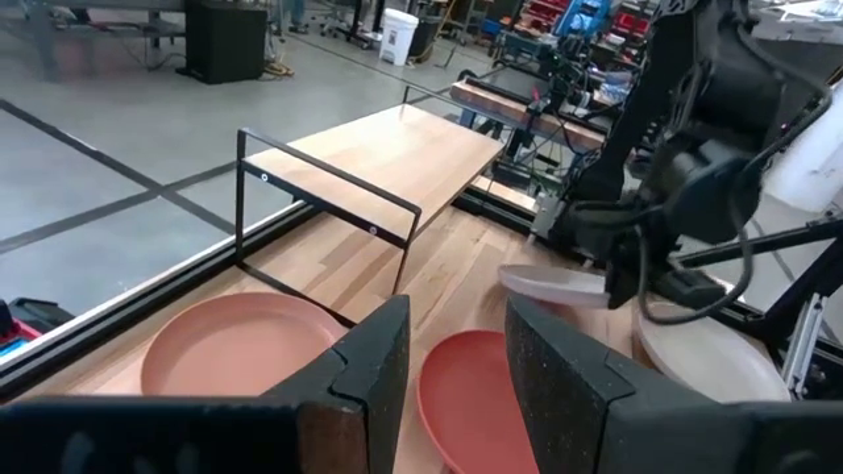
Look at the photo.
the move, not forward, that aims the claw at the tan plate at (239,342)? left 19.8 cm and down 18.8 cm
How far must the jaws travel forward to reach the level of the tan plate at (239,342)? 27.0 cm
